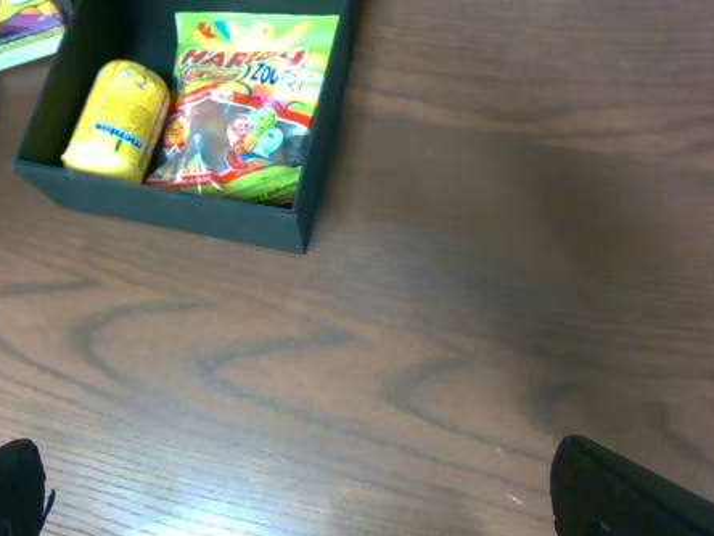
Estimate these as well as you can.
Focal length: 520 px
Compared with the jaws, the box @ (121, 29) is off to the left.
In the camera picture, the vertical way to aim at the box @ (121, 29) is up.
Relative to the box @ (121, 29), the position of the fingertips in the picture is lower.
